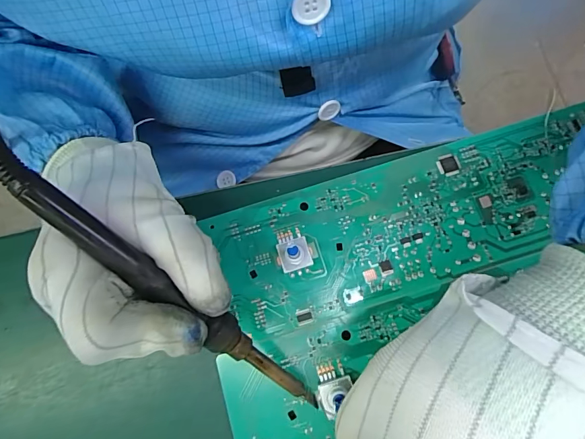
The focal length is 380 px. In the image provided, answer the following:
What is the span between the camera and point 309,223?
0.808 ft

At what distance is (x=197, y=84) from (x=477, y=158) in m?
0.21

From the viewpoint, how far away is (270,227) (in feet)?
0.81

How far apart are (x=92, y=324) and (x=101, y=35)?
161mm

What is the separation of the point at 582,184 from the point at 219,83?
23.4 centimetres

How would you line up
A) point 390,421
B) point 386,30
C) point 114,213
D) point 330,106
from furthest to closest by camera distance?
point 330,106
point 386,30
point 114,213
point 390,421

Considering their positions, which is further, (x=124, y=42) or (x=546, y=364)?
(x=124, y=42)

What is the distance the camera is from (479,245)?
23.9 cm

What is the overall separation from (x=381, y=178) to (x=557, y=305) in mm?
149

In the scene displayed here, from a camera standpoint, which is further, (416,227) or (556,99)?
(556,99)

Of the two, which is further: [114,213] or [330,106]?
[330,106]

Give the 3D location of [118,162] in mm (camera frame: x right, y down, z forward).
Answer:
(-93, -30, 200)

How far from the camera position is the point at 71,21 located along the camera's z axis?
20.2cm

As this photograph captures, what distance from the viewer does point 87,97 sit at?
0.26m

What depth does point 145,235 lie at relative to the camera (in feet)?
0.57

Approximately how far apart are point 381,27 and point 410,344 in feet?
0.52

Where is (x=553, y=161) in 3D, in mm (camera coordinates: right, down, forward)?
(166, -37, 246)

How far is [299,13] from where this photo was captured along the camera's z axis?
19.0cm

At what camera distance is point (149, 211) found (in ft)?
0.59

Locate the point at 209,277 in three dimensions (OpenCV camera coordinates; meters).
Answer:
(-0.038, 0.026, 0.177)

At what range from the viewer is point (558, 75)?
43.98 inches

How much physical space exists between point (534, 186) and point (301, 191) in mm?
146

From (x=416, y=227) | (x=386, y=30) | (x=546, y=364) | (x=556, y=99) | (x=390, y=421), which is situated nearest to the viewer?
(x=546, y=364)
